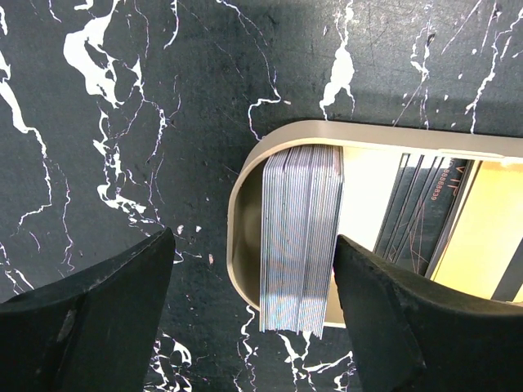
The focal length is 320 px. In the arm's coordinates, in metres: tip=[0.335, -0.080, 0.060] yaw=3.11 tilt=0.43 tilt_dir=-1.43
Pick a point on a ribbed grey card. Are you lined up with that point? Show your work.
Ribbed grey card: pixel (302, 195)
Going straight down, the gripper lands at: (259, 198)
Offset right in the image ≈ 0.021 m
Offset up in the image ≈ 0.030 m
Image right, in the arm's axes = (cos(yaw), sin(yaw)) = (cos(3.11), sin(3.11)) = (-1.000, 0.032)
Image up, in the arm's axes = (-sin(yaw), cos(yaw)) = (-0.032, -1.000)
Move = offset right * image right + offset up * image up = 0.021 * (-1.000, 0.032) + 0.030 * (-0.032, -1.000) = (-0.022, -0.029) m
New position = tip + move = (0.335, -0.080) + (-0.022, -0.029) = (0.313, -0.109) m
Distance to move = sqrt((-0.022)^2 + (-0.029)^2) = 0.036 m
Lined up (within 0.02 m)? 0.036 >= 0.02, so no
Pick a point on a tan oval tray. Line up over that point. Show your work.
Tan oval tray: pixel (426, 139)
Going straight down, the gripper lands at: (259, 198)
Offset right in the image ≈ 0.075 m
Offset up in the image ≈ 0.044 m
Image right, in the arm's axes = (cos(yaw), sin(yaw)) = (cos(3.11), sin(3.11)) = (-1.000, 0.032)
Image up, in the arm's axes = (-sin(yaw), cos(yaw)) = (-0.032, -1.000)
Move = offset right * image right + offset up * image up = 0.075 * (-1.000, 0.032) + 0.044 * (-0.032, -1.000) = (-0.076, -0.042) m
New position = tip + move = (0.335, -0.080) + (-0.076, -0.042) = (0.259, -0.122) m
Distance to move = sqrt((-0.076)^2 + (-0.042)^2) = 0.087 m
Lined up before moving (within 0.02 m)? 0.087 >= 0.02, so no
